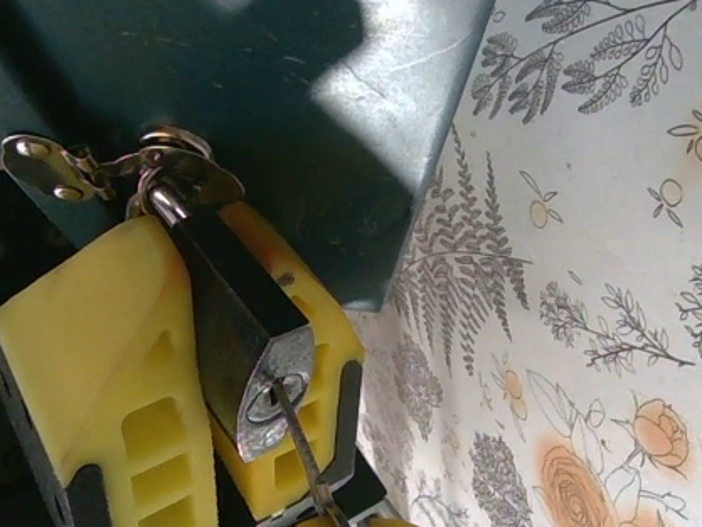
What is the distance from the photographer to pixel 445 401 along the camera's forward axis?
29.3cm

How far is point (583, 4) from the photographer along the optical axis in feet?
0.48

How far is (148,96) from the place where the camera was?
0.10m

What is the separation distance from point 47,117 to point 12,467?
84 mm

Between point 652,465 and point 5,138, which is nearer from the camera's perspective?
point 5,138

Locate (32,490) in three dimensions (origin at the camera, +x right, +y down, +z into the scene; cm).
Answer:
(-7.1, 5.1, 14.2)

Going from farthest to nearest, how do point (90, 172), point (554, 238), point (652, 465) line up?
point (554, 238)
point (652, 465)
point (90, 172)

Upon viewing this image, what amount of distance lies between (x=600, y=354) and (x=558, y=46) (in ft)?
0.25

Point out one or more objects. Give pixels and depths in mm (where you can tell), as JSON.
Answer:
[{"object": "hasp", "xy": [85, 169], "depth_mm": 110}, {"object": "key", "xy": [312, 472]}, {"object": "table", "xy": [682, 238], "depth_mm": 132}, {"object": "padlock", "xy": [241, 342], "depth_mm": 98}, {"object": "blue tin", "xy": [229, 53]}]

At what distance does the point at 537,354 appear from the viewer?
0.660ft

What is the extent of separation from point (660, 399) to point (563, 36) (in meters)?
0.09

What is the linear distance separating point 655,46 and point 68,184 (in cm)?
11.2

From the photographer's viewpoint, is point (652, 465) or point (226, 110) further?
point (652, 465)

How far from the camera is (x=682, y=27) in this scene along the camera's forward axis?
0.398ft

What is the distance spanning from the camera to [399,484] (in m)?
0.41

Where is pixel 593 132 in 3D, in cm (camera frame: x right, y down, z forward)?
(5.6, -3.0, 15.3)

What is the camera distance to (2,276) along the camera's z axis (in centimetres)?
16.6

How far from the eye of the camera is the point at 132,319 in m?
0.10
